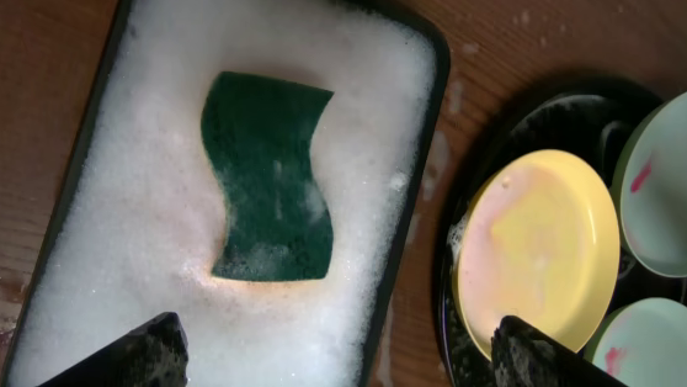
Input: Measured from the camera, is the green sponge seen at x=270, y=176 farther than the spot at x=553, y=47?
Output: no
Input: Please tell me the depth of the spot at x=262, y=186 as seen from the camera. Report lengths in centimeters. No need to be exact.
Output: 22 cm
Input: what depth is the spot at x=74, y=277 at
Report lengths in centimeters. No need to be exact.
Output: 19 cm
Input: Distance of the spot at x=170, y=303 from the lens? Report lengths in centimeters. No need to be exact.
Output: 21 cm
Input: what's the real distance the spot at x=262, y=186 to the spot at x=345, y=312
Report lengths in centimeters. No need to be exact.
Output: 9 cm
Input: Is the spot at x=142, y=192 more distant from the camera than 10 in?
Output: no
